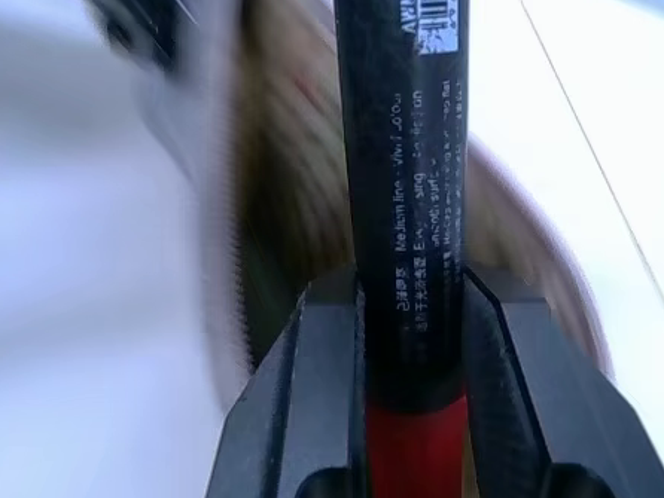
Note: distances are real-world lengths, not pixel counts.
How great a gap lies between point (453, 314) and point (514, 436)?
2.8cm

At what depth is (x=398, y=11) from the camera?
7.1 centimetres

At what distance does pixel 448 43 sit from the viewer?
74mm

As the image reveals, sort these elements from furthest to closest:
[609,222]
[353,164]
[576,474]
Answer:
[609,222], [353,164], [576,474]

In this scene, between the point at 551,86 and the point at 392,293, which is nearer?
the point at 392,293

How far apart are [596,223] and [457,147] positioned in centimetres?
33.0

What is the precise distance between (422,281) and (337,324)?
0.72 inches

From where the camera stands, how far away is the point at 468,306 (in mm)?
88

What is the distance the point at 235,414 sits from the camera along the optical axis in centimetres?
6.6

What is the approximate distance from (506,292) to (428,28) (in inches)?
1.45

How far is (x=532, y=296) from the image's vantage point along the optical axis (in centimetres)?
7.8

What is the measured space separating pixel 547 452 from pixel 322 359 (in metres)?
0.026

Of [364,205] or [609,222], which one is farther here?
[609,222]

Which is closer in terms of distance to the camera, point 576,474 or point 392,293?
point 576,474

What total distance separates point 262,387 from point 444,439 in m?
0.046

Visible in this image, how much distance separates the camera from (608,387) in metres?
0.064

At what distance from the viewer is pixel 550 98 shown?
1.529ft

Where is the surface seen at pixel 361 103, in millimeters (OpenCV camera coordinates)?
(4, -20, 78)

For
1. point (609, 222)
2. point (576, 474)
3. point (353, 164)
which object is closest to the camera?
point (576, 474)

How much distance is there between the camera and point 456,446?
0.104 meters

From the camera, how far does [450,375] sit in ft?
0.311

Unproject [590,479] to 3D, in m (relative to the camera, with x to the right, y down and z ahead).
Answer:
(0.026, 0.023, 0.057)

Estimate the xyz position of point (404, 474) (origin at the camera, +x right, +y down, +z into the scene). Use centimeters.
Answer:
(1.3, 4.0, 10.3)
